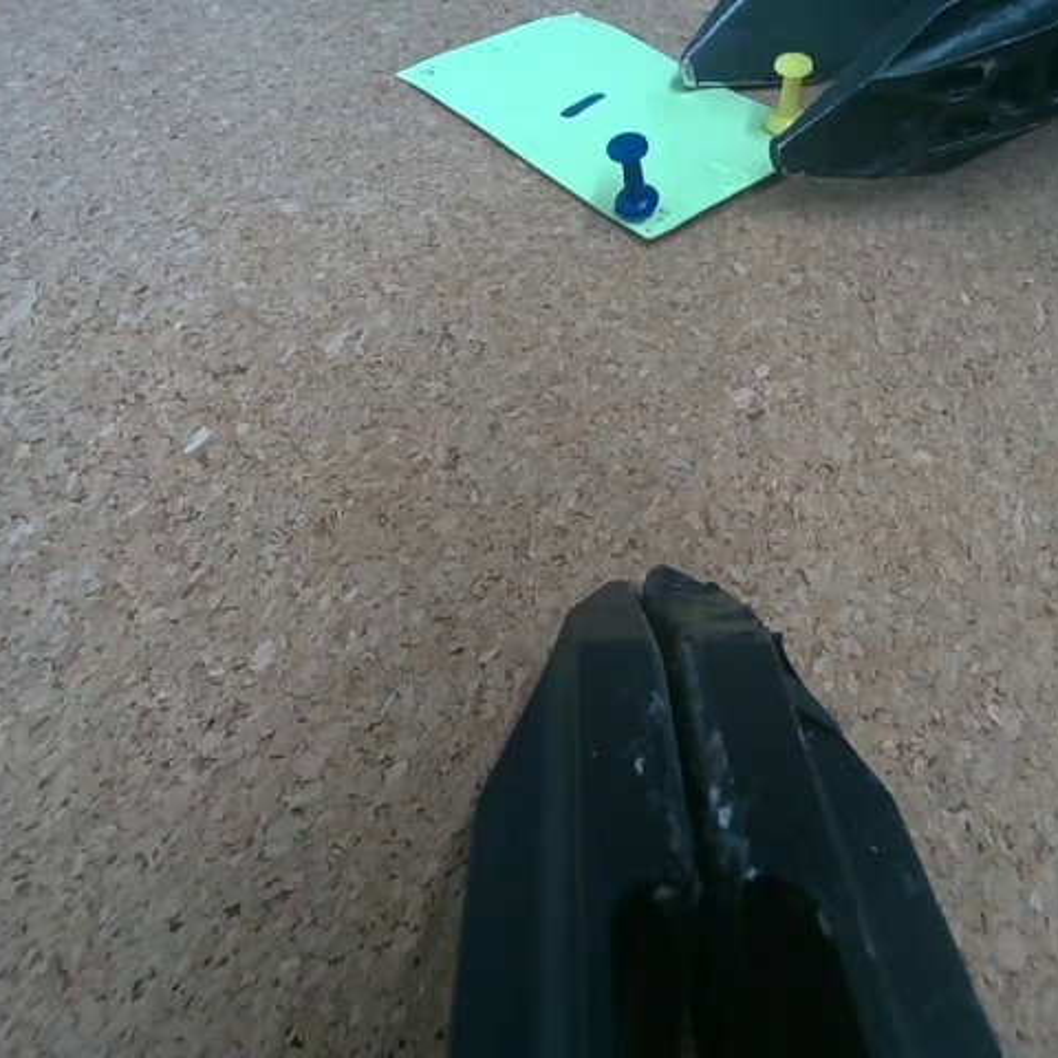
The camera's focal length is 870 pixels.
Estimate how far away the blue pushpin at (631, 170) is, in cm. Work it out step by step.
True span: about 1.5 cm
Opposite edges: (626, 132), (639, 222)
Apparent span = sqrt((639 - 626)^2 + (222 - 132)^2) = 91 px
Depth = focal length * true span / apparent span = 870 * 1.5 / 91 = 14.3 cm
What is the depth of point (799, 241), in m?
0.15
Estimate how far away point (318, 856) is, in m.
0.09
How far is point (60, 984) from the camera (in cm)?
8.1
